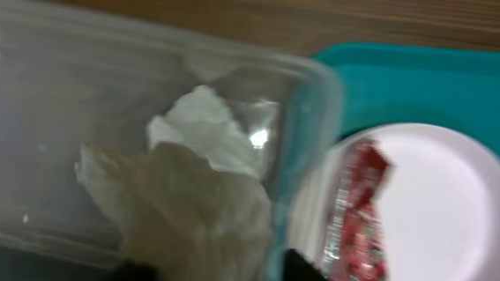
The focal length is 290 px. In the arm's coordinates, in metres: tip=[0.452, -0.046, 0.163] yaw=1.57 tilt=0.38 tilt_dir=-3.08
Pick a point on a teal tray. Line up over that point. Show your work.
Teal tray: pixel (434, 86)
Going straight down, the gripper lands at: (223, 183)
Gap right in the image ≈ 0.180 m
Gap up in the image ≈ 0.086 m
Image right, in the arm's axes = (cos(yaw), sin(yaw)) = (cos(1.57), sin(1.57)) = (0.001, 1.000)
Image up, in the arm's axes = (-sin(yaw), cos(yaw)) = (-1.000, 0.001)
Move = gap right × image right + gap up × image up = 0.180 × (0.001, 1.000) + 0.086 × (-1.000, 0.001) = (-0.086, 0.180) m
Target = tip + move = (0.452, -0.046) + (-0.086, 0.180) = (0.366, 0.134) m
Distance to move = √((-0.086)² + 0.180²) = 0.199 m
Lined up already (within 0.02 m)? 0.199 ≥ 0.02, so no
